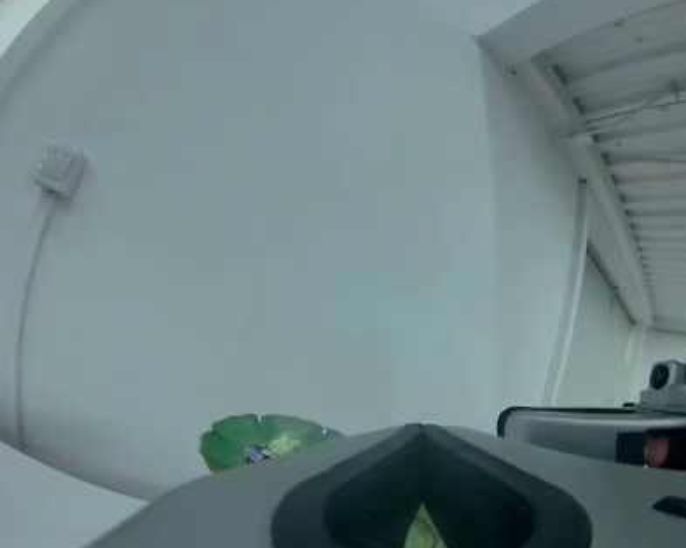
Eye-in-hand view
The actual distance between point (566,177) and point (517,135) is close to 0.58 m.
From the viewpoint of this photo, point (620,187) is 1.25 m away.
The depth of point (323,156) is 0.63 m.
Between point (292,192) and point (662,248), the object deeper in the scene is point (662,248).
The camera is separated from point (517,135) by 0.94 m.
